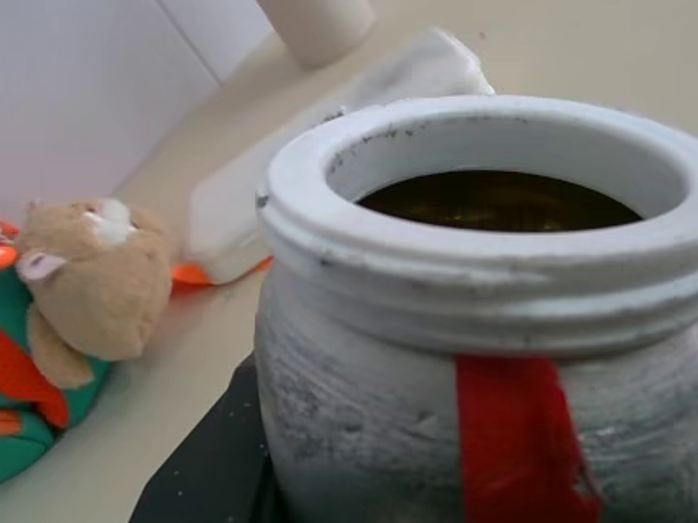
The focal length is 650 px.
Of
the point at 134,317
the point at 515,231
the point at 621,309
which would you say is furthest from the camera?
the point at 134,317

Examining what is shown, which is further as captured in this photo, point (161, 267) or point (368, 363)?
point (161, 267)

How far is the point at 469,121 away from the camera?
0.218 ft

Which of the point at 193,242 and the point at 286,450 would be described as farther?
the point at 193,242

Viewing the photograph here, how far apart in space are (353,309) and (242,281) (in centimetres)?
35.9

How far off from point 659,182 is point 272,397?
0.042m

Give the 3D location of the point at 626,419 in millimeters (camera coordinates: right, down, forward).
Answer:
(23, 13, 51)

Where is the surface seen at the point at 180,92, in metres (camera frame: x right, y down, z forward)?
(-0.161, -0.163, 0.656)

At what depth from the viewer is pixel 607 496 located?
0.165 feet

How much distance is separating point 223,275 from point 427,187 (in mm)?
328

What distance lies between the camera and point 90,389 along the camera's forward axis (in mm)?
382

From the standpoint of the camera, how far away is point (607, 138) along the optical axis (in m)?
0.062

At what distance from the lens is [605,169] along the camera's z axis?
0.207ft

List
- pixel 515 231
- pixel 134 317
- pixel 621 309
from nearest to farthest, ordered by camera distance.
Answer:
pixel 621 309 → pixel 515 231 → pixel 134 317

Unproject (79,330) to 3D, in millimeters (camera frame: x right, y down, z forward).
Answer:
(-135, 36, 337)

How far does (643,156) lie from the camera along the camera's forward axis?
6.0 cm

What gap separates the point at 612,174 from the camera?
0.206 ft

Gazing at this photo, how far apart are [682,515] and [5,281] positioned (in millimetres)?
347

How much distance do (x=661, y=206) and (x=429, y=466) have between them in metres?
0.033

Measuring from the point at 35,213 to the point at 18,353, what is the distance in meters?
0.073

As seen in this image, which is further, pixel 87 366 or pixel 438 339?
pixel 87 366

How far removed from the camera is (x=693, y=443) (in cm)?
5.2

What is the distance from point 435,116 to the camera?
0.217ft
